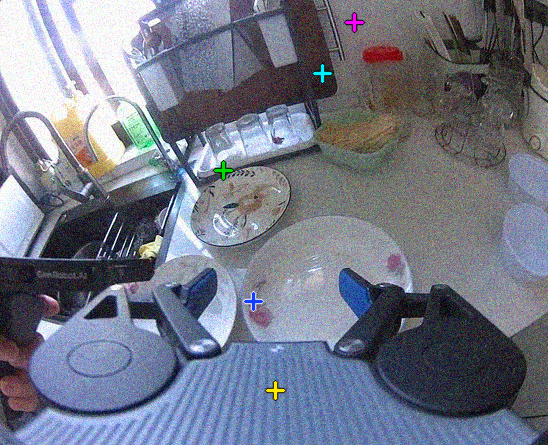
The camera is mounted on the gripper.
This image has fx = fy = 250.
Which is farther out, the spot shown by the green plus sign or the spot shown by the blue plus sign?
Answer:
The spot shown by the green plus sign
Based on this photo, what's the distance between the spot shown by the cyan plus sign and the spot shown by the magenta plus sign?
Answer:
~156 millimetres
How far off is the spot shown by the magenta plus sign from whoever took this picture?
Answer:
~424 millimetres
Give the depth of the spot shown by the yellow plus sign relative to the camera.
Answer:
~41 millimetres
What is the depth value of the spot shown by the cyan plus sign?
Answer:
~465 millimetres
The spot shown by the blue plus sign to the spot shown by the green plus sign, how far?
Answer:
~314 millimetres
